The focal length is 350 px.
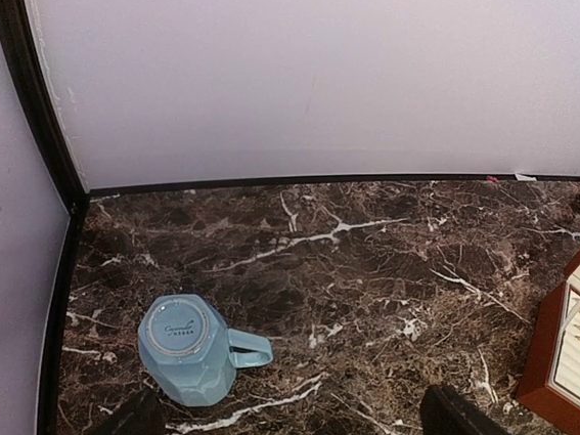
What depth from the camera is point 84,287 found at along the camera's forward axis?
365mm

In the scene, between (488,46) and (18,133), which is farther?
(488,46)

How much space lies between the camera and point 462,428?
66mm

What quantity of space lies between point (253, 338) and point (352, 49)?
1.141ft

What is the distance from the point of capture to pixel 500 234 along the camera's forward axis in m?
0.495

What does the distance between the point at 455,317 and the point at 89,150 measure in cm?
54.1

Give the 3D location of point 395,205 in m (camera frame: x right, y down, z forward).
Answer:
(0.157, -0.019, 0.508)

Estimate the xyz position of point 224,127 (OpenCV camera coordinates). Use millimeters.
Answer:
(-88, -121, 457)

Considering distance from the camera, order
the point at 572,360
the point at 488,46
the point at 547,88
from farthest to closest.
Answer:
the point at 547,88 → the point at 488,46 → the point at 572,360

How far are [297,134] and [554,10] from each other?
0.458 meters

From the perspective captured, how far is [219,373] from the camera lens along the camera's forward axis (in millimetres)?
256

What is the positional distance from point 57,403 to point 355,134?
514mm

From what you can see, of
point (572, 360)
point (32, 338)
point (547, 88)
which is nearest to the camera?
point (572, 360)

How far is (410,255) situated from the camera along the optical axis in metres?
0.449

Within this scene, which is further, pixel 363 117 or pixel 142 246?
pixel 363 117

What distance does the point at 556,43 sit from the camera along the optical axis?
40.7 cm

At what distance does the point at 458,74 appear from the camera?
441mm

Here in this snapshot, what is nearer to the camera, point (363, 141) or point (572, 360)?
point (572, 360)

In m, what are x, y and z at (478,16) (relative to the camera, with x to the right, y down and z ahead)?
(0.254, -0.271, 0.374)

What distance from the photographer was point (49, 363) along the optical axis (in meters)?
0.330

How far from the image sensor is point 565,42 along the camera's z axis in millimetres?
404

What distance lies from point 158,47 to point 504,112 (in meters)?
0.540

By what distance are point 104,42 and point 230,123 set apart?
7.73 inches
